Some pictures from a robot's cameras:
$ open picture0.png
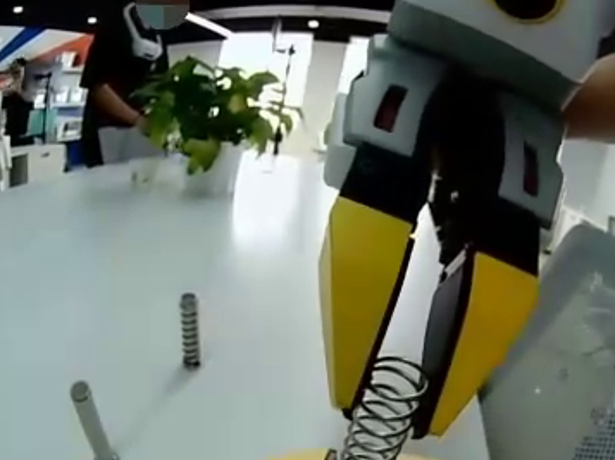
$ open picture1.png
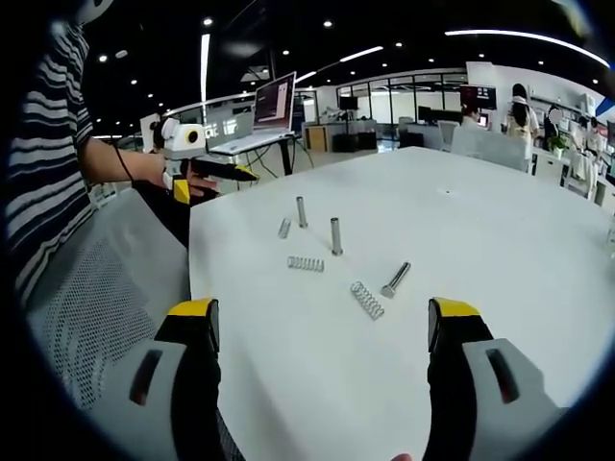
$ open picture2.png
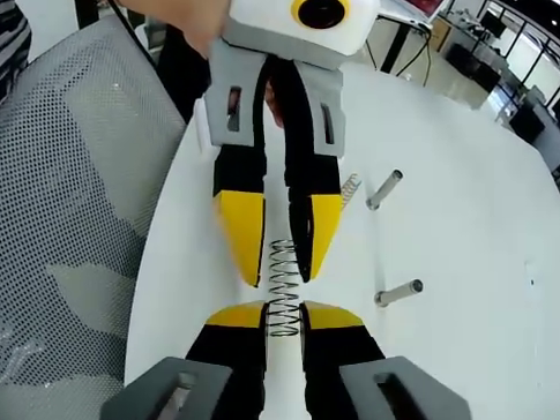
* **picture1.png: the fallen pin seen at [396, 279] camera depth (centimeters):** 25.0
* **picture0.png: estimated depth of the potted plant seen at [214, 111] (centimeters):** 76.5
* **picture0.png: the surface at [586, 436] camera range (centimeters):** 16.1
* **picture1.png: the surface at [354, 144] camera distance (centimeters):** 450.0
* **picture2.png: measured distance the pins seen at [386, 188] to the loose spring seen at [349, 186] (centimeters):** 5.0
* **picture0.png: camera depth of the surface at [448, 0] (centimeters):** 10.1
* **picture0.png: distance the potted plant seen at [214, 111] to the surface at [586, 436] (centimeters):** 82.5
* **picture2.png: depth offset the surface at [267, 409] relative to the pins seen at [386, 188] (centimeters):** -10.0
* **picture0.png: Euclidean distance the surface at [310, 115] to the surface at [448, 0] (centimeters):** 457.5
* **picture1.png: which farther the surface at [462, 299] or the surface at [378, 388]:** surface at [462, 299]
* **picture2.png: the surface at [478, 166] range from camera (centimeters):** 40.0
